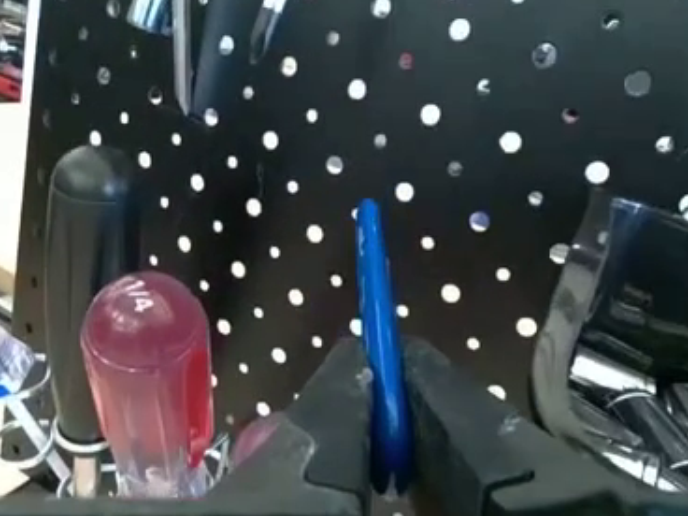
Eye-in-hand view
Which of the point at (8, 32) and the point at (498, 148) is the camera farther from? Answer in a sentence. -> Of the point at (8, 32) and the point at (498, 148), the camera is farther from the point at (8, 32).
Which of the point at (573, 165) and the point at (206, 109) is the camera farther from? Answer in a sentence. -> Of the point at (573, 165) and the point at (206, 109), the camera is farther from the point at (206, 109).
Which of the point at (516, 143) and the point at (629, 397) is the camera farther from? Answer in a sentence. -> Of the point at (516, 143) and the point at (629, 397), the camera is farther from the point at (516, 143).
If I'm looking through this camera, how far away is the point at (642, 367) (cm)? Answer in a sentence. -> The point at (642, 367) has a depth from the camera of 16.3 centimetres.
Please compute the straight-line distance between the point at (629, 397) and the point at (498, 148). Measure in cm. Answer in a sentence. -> The estimated distance from the point at (498, 148) to the point at (629, 397) is 7.7 centimetres.
